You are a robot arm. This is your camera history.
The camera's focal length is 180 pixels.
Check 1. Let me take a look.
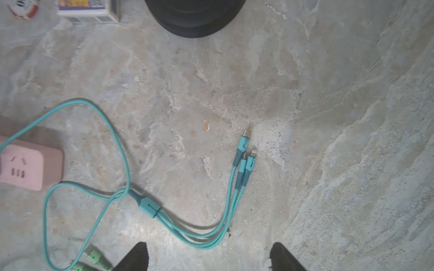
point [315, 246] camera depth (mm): 196
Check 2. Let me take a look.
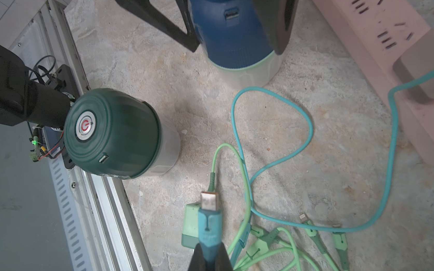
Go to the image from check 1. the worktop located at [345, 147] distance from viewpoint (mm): 193
